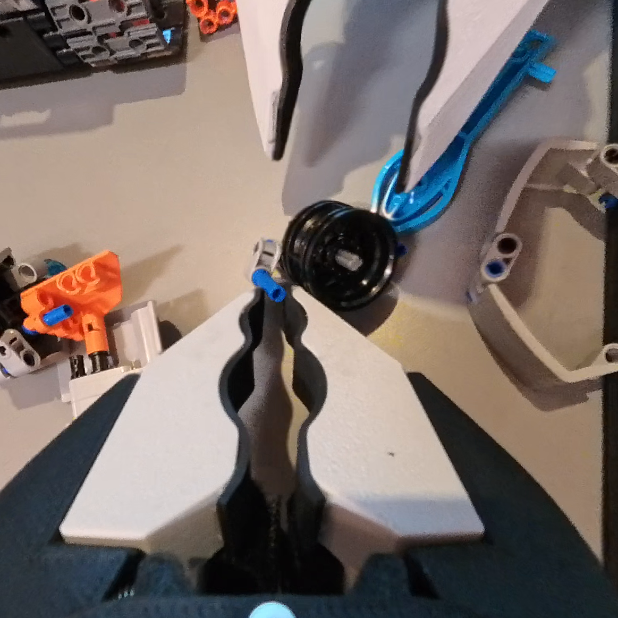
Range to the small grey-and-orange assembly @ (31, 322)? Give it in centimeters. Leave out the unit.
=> 13.7
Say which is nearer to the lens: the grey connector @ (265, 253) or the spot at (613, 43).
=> grey connector @ (265, 253)
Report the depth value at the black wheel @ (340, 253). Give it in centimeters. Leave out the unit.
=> 13.1
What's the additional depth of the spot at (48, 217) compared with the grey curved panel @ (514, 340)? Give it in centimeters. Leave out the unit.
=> 5.1
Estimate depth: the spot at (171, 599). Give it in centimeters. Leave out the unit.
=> 4.8
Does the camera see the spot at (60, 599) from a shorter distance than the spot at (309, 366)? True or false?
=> True.
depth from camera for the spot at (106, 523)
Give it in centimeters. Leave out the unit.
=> 6.0
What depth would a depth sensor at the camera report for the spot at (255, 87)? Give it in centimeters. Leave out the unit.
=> 12.9
